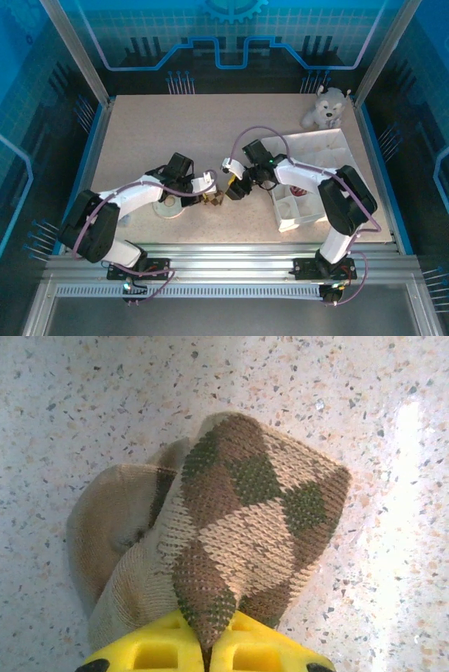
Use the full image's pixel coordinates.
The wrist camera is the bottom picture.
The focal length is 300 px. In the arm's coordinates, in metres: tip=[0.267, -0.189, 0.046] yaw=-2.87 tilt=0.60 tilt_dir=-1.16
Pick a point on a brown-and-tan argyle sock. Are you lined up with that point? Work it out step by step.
Brown-and-tan argyle sock: pixel (249, 513)
Spot straight below the gripper: (214, 610)
Offset right in the image ≈ 0.014 m
Offset up in the image ≈ 0.034 m
Image right, in the arm's axes = (cos(yaw), sin(yaw)) = (cos(-2.87), sin(-2.87)) = (-0.963, -0.268)
Image up, in the arm's axes = (-sin(yaw), cos(yaw)) = (0.268, -0.963)
Move = offset right × image right + offset up × image up = 0.014 × (-0.963, -0.268) + 0.034 × (0.268, -0.963) = (-0.004, -0.036) m
Target = tip + move = (0.267, -0.189) + (-0.004, -0.036) = (0.263, -0.225) m
Distance to move = √((-0.004)² + (-0.036)²) = 0.036 m
Lined up (within 0.02 m)? 0.036 ≥ 0.02, so no
